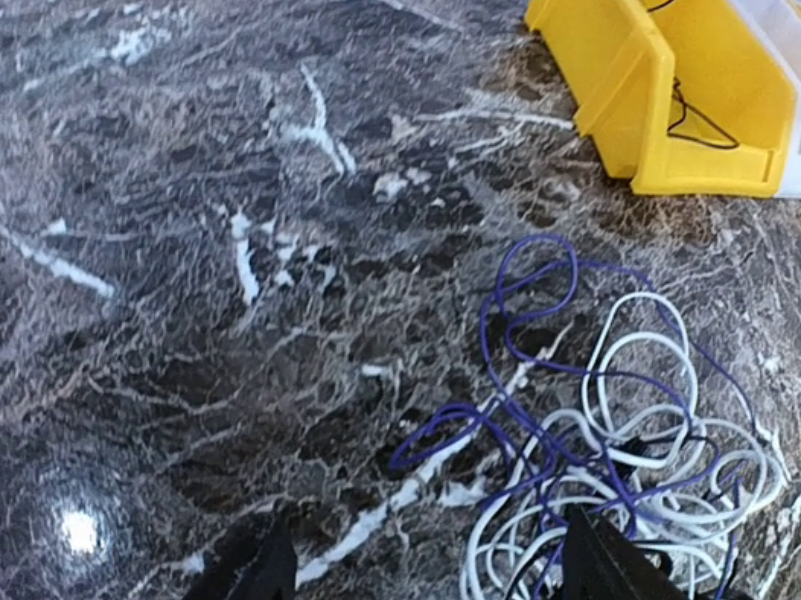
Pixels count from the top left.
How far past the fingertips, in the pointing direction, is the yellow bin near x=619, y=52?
Estimated 19.0 cm.

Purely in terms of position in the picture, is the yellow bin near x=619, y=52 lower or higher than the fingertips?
The yellow bin near x=619, y=52 is higher in the picture.

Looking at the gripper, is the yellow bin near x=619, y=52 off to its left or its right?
Right, judging by the image.

